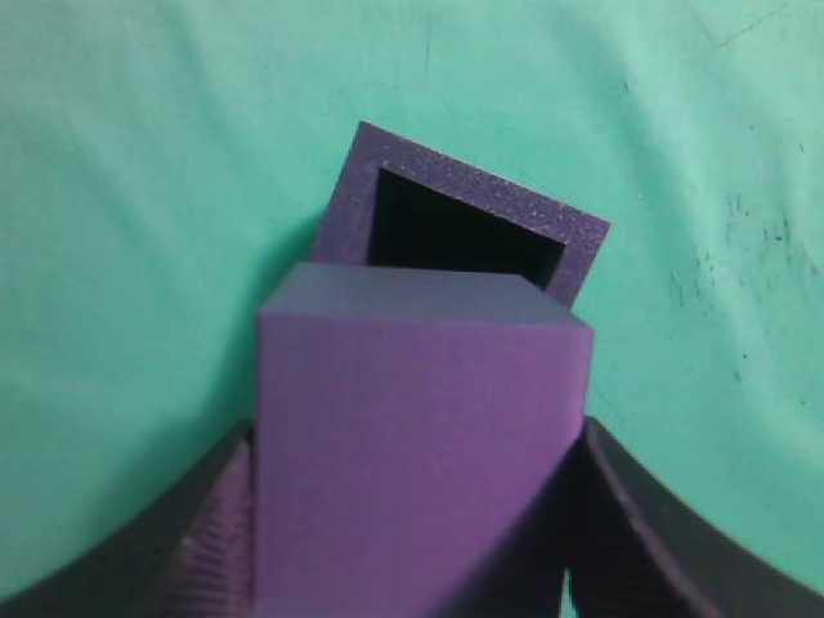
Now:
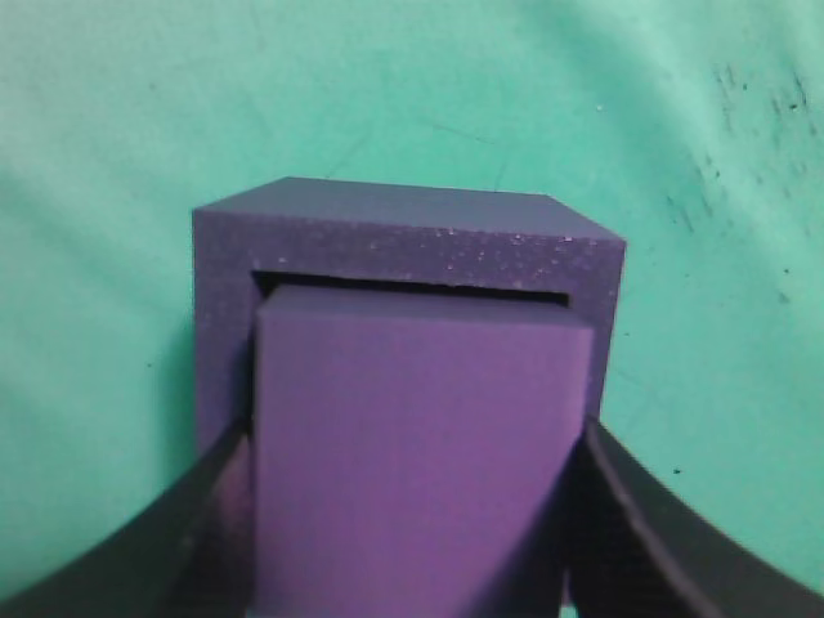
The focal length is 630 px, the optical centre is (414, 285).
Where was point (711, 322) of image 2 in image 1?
[679, 378]
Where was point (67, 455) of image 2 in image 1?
[180, 323]
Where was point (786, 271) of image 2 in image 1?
[744, 355]
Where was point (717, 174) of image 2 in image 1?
[711, 269]
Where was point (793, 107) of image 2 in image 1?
[778, 239]
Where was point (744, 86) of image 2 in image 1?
[747, 213]
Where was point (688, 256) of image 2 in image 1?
[674, 322]
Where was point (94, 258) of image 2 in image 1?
[258, 190]
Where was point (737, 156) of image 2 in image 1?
[729, 260]
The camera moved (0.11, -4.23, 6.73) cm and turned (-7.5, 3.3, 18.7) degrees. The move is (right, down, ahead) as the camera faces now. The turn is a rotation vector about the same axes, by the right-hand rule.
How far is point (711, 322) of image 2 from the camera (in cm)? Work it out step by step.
In image 1: (679, 378)
Lens distortion: small
Without the rotation = (679, 378) rotated by (7.5, -3.3, -18.7) degrees = (639, 214)
Shift in y = 214 - 322 = -108 px
Pixels from centre = 214 - 285 = -71 px
Depth = (focal length * move down - pixels from centre * move ahead) / shift = (630 * (-4.23) - (-71) * 6.73) / (-108) = (-2664.9 - (-477.83)) / (-108) = -2187.07 / (-108) = 20.3 cm
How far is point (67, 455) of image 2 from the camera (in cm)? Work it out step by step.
In image 1: (180, 323)
Lens distortion: small
Without the rotation = (180, 323) rotated by (7.5, -3.3, -18.7) degrees = (152, 322)
Shift in y = 322 - 455 = -133 px
Pixels from centre = 322 - 285 = 37 px
Depth = (focal length * move down - pixels from centre * move ahead) / shift = (630 * (-4.23) - 37 * 6.73) / (-133) = (-2664.9 - 249.01) / (-133) = -2913.91 / (-133) = 21.9 cm
